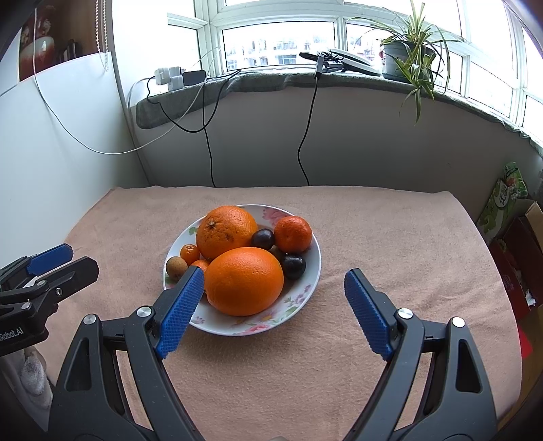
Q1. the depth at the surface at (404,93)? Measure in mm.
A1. 336 millimetres

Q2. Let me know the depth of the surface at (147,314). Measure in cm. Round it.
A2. 7 centimetres

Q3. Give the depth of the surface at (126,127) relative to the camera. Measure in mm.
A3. 470 millimetres

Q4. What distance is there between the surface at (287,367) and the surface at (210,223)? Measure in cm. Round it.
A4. 17 centimetres

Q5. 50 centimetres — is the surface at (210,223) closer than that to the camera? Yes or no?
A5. yes

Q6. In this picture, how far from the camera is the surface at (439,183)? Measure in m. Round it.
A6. 0.45 metres

